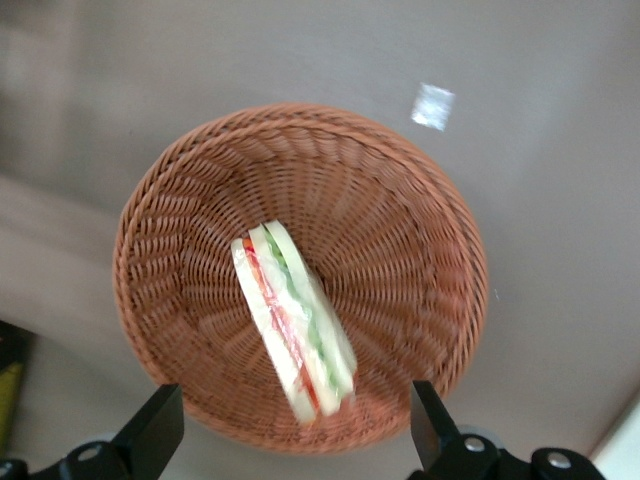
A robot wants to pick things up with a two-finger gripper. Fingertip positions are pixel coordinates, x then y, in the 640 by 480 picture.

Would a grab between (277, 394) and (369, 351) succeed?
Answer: Yes

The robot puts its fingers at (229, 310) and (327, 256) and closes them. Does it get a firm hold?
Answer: Yes

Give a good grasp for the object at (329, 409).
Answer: [[264, 379], [358, 327]]

